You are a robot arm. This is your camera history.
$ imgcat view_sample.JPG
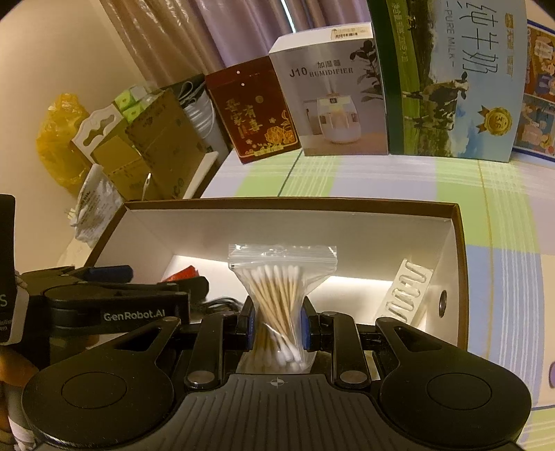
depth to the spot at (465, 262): 0.117 metres
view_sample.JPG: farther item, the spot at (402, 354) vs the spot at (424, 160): The spot at (424, 160)
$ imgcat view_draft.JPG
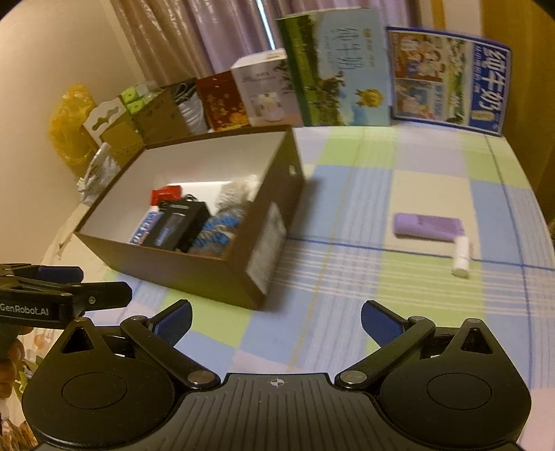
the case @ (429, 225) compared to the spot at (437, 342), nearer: The spot at (437, 342)
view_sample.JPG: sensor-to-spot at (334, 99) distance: 0.298 metres
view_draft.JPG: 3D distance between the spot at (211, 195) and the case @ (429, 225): 0.386 metres
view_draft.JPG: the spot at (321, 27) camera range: 0.361 metres
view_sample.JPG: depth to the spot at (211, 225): 0.248 metres
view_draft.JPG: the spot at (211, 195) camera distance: 0.490 metres
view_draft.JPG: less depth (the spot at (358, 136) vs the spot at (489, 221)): The spot at (489, 221)
